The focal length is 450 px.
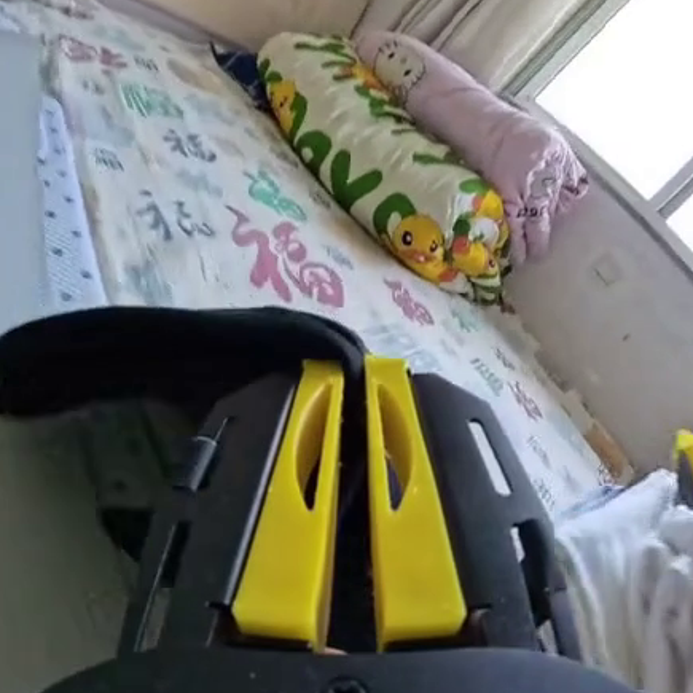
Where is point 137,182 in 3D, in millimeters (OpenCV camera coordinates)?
(-294, -230, 565)

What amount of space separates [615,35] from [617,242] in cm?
94.6

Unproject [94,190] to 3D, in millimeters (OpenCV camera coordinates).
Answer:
(-317, -195, 491)

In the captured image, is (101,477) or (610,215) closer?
(101,477)

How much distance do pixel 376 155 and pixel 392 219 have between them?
0.178 metres

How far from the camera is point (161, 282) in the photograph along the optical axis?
1.525 ft

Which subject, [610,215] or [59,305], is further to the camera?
[610,215]

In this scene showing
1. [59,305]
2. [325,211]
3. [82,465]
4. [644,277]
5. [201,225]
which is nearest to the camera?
[82,465]

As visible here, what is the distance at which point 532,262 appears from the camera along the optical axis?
1408mm

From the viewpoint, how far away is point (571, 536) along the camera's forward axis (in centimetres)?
23.1

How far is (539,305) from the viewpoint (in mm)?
1416

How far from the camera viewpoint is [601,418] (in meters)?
1.294

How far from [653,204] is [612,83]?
21.17 inches

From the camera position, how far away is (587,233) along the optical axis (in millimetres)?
1330

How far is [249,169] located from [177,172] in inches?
8.61

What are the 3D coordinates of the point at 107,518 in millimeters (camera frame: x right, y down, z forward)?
(-158, 113, 259)

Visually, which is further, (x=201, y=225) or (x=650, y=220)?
(x=650, y=220)

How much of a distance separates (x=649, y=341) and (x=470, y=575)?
4.902 ft

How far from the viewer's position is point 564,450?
960mm

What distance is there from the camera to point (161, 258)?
489 millimetres

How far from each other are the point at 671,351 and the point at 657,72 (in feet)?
3.573

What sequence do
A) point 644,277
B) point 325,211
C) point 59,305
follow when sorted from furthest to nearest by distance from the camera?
point 644,277 → point 325,211 → point 59,305

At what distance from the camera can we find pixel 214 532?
72 millimetres
